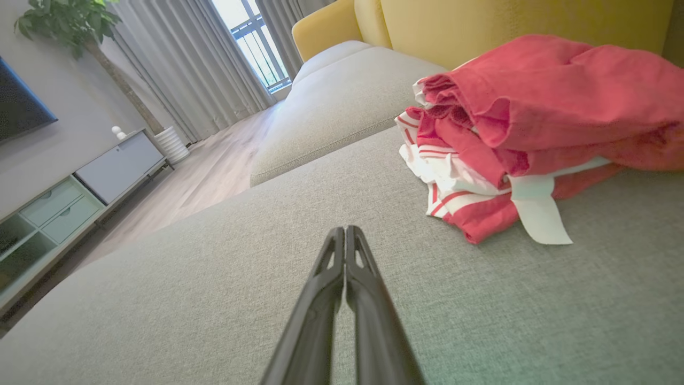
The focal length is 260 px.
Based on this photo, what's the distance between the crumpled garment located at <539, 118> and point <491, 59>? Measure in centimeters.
11.9 centimeters.
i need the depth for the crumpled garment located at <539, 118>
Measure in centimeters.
13.1 centimeters.
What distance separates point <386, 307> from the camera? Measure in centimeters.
6.7 centimeters.
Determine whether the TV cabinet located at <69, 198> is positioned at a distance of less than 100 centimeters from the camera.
No.
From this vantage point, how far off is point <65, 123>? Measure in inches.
84.8 inches.
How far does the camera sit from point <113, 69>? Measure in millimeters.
2620 millimeters.
